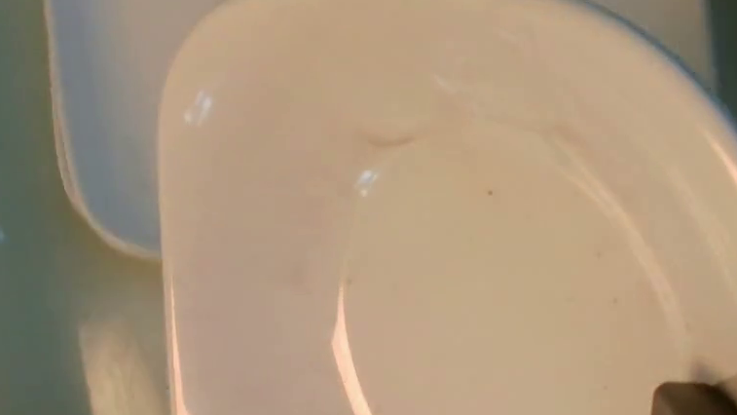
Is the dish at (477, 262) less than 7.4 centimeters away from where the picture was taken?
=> No
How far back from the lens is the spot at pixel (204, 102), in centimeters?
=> Roughly 14.2 centimeters
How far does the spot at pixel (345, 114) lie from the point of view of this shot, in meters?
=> Roughly 0.138 meters
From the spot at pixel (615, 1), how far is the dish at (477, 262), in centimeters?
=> Roughly 20.6 centimeters
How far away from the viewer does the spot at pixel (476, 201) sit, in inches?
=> Roughly 5.3 inches
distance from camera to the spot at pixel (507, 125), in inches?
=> Roughly 4.9 inches
